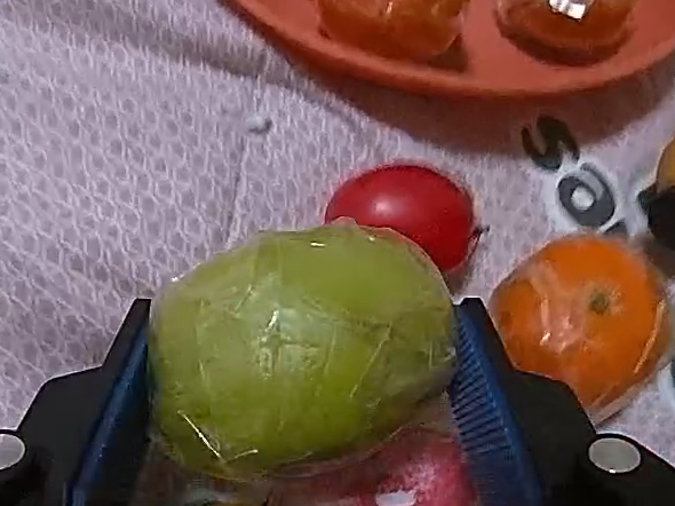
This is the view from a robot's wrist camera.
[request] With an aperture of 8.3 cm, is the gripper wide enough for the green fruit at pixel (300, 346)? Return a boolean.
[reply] true
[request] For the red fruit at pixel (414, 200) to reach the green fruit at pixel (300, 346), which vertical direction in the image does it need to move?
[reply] down
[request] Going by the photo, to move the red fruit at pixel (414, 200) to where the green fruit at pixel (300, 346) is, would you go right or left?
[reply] left
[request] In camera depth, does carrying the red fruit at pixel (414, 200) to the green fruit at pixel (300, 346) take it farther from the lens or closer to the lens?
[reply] closer
